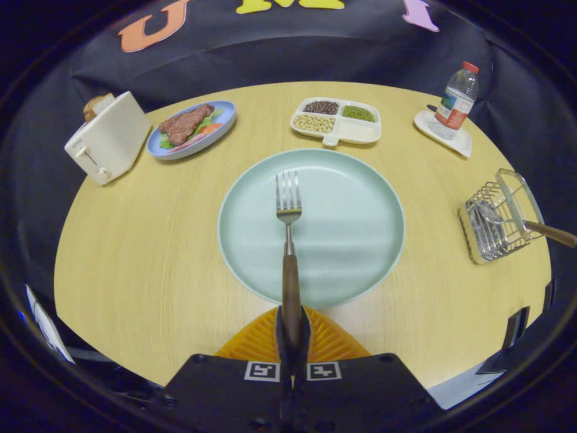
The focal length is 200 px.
**Roughly how much farther back than the plate at 355,241 is the spot at pixel 170,134 in m?**
0.111

**Which one is farther, camera-wise: the table at 141,259 or the spot at pixel 283,149?**
spot at pixel 283,149

**Which of these is closer to the viewer: the spot at pixel 195,226 or the spot at pixel 329,328?**
spot at pixel 329,328

